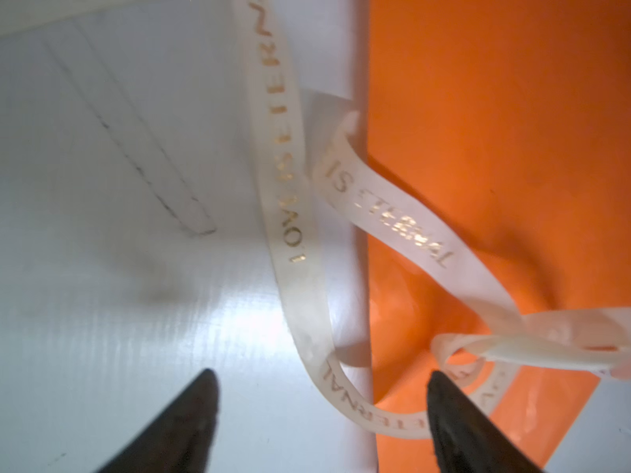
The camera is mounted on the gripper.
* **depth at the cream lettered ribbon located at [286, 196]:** 13 centimetres
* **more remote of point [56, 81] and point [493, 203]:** point [493, 203]
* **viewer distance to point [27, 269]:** 10 centimetres
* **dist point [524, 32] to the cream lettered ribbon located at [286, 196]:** 14 centimetres
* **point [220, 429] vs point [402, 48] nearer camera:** point [402, 48]
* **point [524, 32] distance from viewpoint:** 13 centimetres
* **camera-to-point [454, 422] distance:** 7 centimetres
